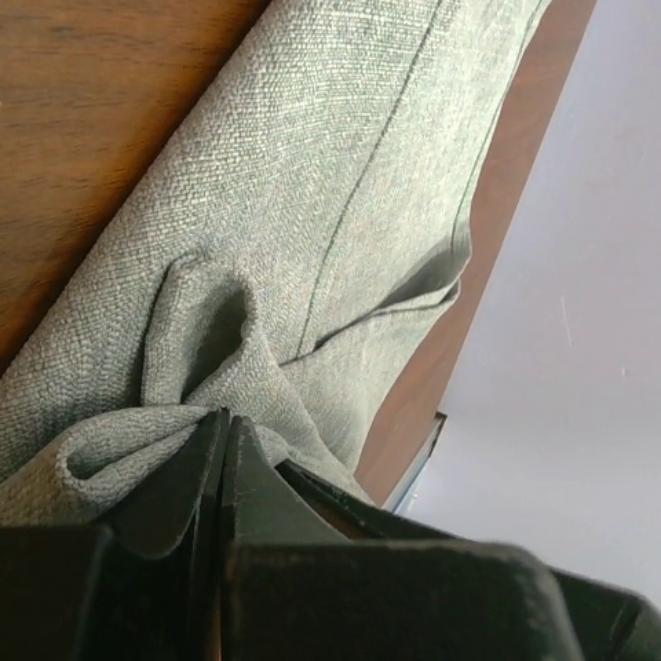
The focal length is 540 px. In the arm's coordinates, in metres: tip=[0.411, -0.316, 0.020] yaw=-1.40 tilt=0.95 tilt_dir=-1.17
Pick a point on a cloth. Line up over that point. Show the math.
Cloth: pixel (277, 262)
Going straight down, the gripper lands at: (197, 406)
Offset right in the picture: about 0.028 m
Offset up in the picture: about 0.037 m
Picture right, in the arm's axes = (cos(yaw), sin(yaw)) = (cos(-1.40), sin(-1.40)) = (0.170, -0.985)
Picture up, in the arm's axes = (-sin(yaw), cos(yaw)) = (0.985, 0.170)
Move = offset right * picture right + offset up * picture up = 0.028 * (0.170, -0.985) + 0.037 * (0.985, 0.170) = (0.041, -0.021) m
Target = tip + move = (0.411, -0.316) + (0.041, -0.021) = (0.452, -0.337) m
Distance to move = sqrt(0.041^2 + (-0.021)^2) = 0.046 m
Lined up to begin with (within 0.02 m)? 0.046 >= 0.02, so no
